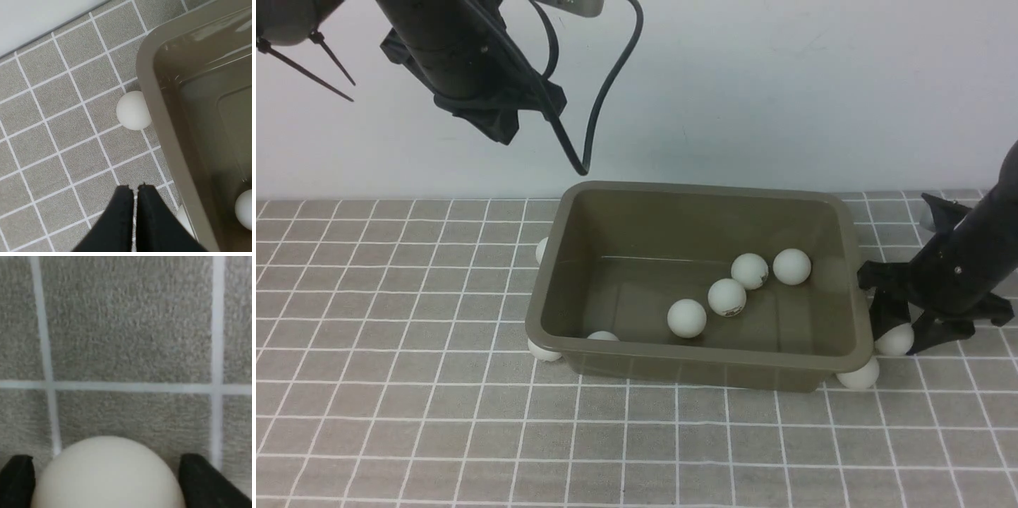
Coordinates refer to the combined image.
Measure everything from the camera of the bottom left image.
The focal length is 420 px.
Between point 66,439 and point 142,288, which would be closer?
point 142,288

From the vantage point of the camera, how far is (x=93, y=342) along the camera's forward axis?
0.384ft

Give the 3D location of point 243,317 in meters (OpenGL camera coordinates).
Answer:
(0.029, 0.016, -0.106)

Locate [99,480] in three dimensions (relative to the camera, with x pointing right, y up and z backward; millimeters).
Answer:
(-6, -22, -93)

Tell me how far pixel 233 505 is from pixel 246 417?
0.101 feet

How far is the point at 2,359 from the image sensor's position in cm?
12.6

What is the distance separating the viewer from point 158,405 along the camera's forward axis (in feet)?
0.388

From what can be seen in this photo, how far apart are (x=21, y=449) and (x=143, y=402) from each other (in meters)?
0.045

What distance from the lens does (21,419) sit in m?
0.131

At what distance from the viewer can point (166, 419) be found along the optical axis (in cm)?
11.9

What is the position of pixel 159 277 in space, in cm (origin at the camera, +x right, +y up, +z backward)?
(0.8, 2.6, -10.7)

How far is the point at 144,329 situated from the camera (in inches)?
4.42

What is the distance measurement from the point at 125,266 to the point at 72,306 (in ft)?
0.060

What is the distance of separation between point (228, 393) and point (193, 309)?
0.024m

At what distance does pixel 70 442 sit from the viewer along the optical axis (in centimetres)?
12.9

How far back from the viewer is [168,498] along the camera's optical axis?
98 millimetres

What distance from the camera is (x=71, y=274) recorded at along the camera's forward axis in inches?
4.43

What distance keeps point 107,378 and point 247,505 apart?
5.0 cm

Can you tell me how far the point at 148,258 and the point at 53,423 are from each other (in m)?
0.056
